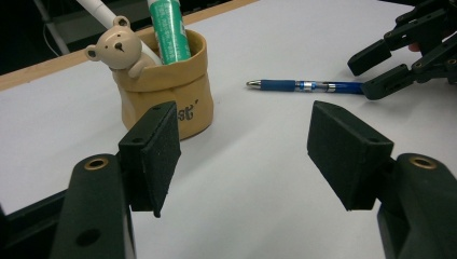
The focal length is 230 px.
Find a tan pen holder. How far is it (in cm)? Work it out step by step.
Pixel: (175, 82)
Opposite edges: (121, 97), (208, 79)
Size in pixels = √((208 - 121)² + (97 - 79)²) = 89 px
Physical size ≈ 7.1 cm
Depth = focal length · physical size / size in pixels = 230 · 7.1 / 89 = 18.3 cm
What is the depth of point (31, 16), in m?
1.26
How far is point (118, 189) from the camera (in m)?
0.06
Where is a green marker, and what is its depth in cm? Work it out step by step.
Pixel: (180, 55)
Opposite edges: (156, 32), (183, 26)
Size in pixels = √((183 - 156)² + (32 - 26)²) = 28 px
Physical size ≈ 2.2 cm
Depth = focal length · physical size / size in pixels = 230 · 2.2 / 28 = 18.1 cm
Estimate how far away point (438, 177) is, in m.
0.06
